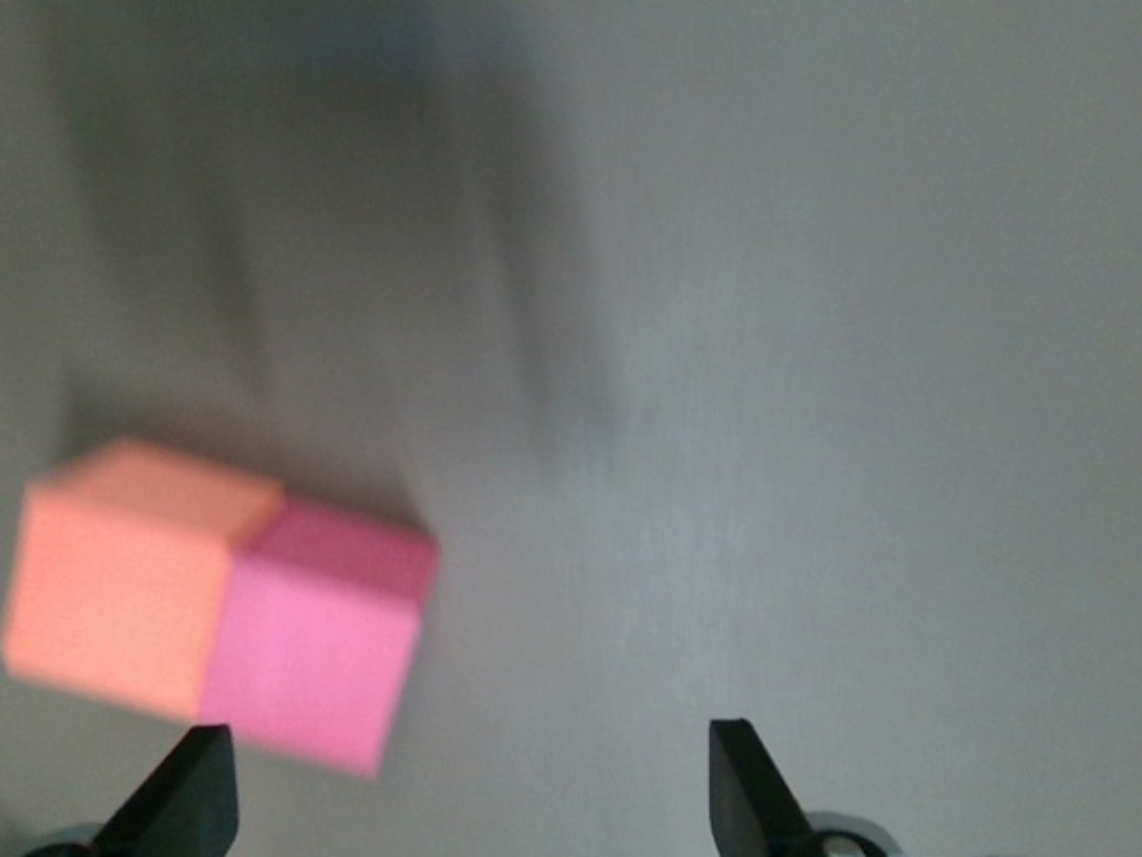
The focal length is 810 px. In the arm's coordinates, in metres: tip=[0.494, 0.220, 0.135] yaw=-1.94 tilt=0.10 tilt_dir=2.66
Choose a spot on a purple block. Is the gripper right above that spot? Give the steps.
Purple block: at (329, 585)
Spot straight below the gripper: (498, 519)
Gap right in the image ≈ -0.051 m
Gap up in the image ≈ -0.006 m
Image right, in the arm's axes = (cos(yaw), sin(yaw)) = (cos(-1.94), sin(-1.94)) = (-0.361, -0.933)
Image up, in the arm's axes = (-sin(yaw), cos(yaw)) = (0.933, -0.361)
Move = gap right × image right + gap up × image up = -0.051 × (-0.361, -0.933) + (-0.006) × (0.933, -0.361) = (0.013, 0.050) m
Goal = tip + move = (0.494, 0.220) + (0.013, 0.050) = (0.507, 0.270) m
Length of the move = √(0.013² + 0.050²) = 0.052 m
Lined up (within 0.02 m)? 0.052 ≥ 0.02, so no
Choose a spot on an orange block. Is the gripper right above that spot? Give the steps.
Orange block: at (132, 533)
Spot straight below the gripper: (498, 519)
Gap right in the image ≈ -0.109 m
Gap up in the image ≈ 0.013 m
Image right, in the arm's axes = (cos(yaw), sin(yaw)) = (cos(-1.94), sin(-1.94)) = (-0.361, -0.933)
Image up, in the arm's axes = (-sin(yaw), cos(yaw)) = (0.933, -0.361)
Move = gap right × image right + gap up × image up = -0.109 × (-0.361, -0.933) + 0.013 × (0.933, -0.361) = (0.051, 0.097) m
Goal = tip + move = (0.494, 0.220) + (0.051, 0.097) = (0.545, 0.317) m
Length of the move = √(0.051² + 0.097²) = 0.110 m
Lined up (within 0.02 m)? 0.110 ≥ 0.02, so no
